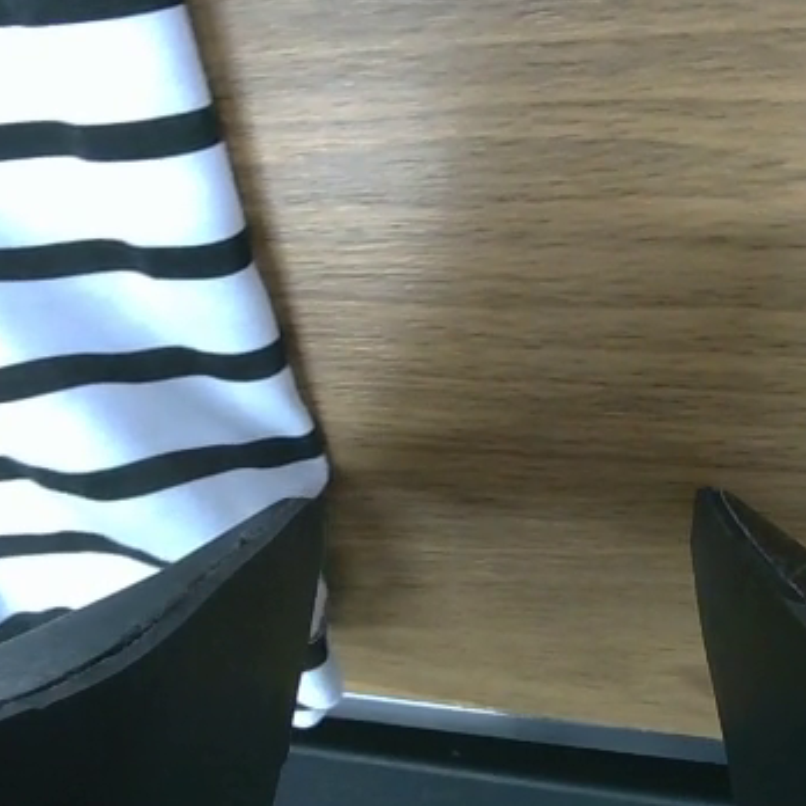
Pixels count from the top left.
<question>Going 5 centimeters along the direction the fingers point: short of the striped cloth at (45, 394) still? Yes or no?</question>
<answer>No</answer>
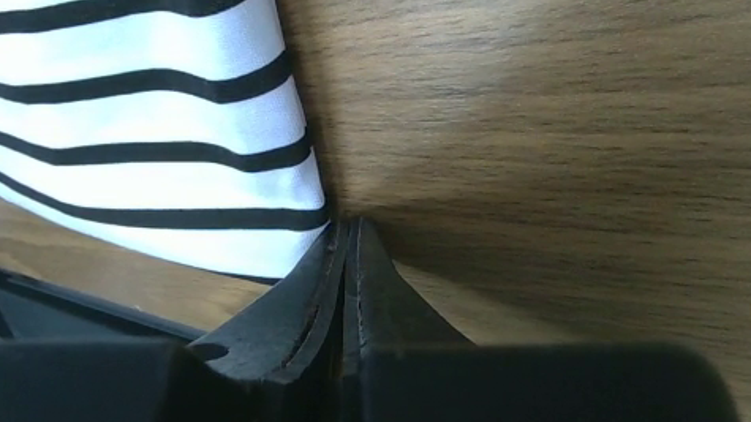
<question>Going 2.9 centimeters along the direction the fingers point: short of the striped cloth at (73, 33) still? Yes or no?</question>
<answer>Yes</answer>
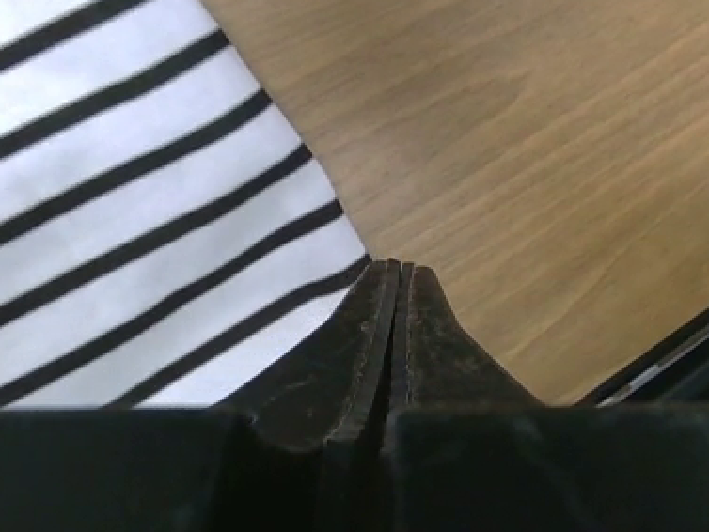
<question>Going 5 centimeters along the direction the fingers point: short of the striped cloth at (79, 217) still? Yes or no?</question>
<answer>No</answer>
